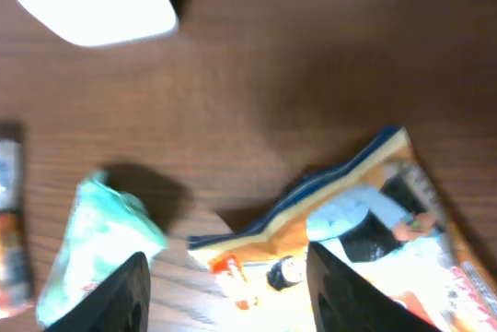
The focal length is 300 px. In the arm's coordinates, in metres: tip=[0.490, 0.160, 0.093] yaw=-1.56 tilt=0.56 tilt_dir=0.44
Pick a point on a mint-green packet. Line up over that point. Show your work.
Mint-green packet: pixel (112, 231)
Where the gripper would land: (249, 240)
Error right in the image ≈ -0.078 m
Error up in the image ≈ 0.002 m
Image right, in the arm's axes = (cos(yaw), sin(yaw)) = (cos(-1.56), sin(-1.56)) = (0.011, -1.000)
Image up, in the arm's axes = (-sin(yaw), cos(yaw)) = (1.000, 0.011)
Move = error right * image right + error up * image up = -0.078 * (0.011, -1.000) + 0.002 * (1.000, 0.011) = (0.001, 0.078) m
Goal = tip + move = (0.490, 0.160) + (0.001, 0.078) = (0.491, 0.238) m
Length of the move = sqrt(0.001^2 + 0.078^2) = 0.078 m
Lined up to begin with (within 0.02 m)? 0.078 >= 0.02, so no
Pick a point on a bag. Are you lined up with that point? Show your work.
Bag: pixel (364, 208)
Where the gripper would land: (249, 240)
Error right in the image ≈ 0.056 m
Error up in the image ≈ 0.017 m
Image right, in the arm's axes = (cos(yaw), sin(yaw)) = (cos(-1.56), sin(-1.56)) = (0.011, -1.000)
Image up, in the arm's axes = (-sin(yaw), cos(yaw)) = (1.000, 0.011)
Move = error right * image right + error up * image up = 0.056 * (0.011, -1.000) + 0.017 * (1.000, 0.011) = (0.018, -0.056) m
Goal = tip + move = (0.490, 0.160) + (0.018, -0.056) = (0.508, 0.104) m
Length of the move = sqrt(0.018^2 + (-0.056)^2) = 0.059 m
Lined up (within 0.02 m)? 0.059 >= 0.02, so no
